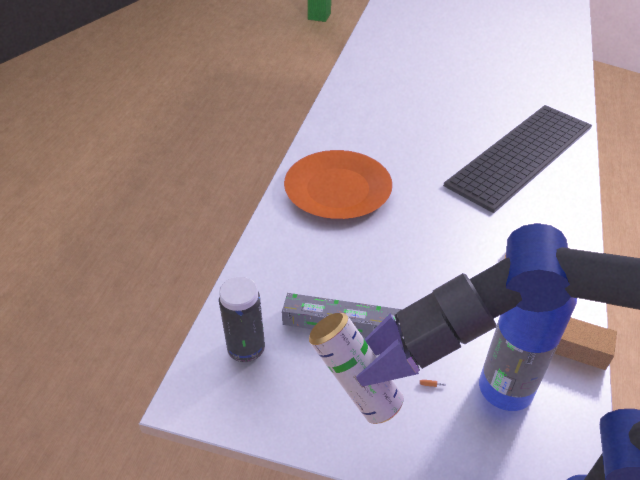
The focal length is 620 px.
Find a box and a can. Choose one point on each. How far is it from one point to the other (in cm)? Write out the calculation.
Box: pixel (588, 343), depth ≈ 100.4 cm
Can: pixel (352, 362), depth ≈ 69.2 cm
Offset in the image plane ≈ 40.2 cm
Depth offset = 100.4 - 69.2 = 31.2 cm
Straight-line distance = sqrt(offset in the image plane^2 + depth offset^2) = sqrt(40.2^2 + 31.2^2) = 50.9 cm
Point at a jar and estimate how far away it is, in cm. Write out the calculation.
Pixel: (242, 319)
Opposite edges: (222, 321), (261, 317)
Size in the image = sqrt((261 - 222)^2 + (321 - 317)^2) = 39 px
Actual size ≈ 6.2 cm
Distance = focal length * actual size / size in the image = 620 * 6.2 / 39 = 98.6 cm
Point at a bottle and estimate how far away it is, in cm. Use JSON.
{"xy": [522, 354], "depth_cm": 86.3}
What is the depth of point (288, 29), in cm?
390.0
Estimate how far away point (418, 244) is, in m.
1.225
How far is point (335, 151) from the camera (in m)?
1.415
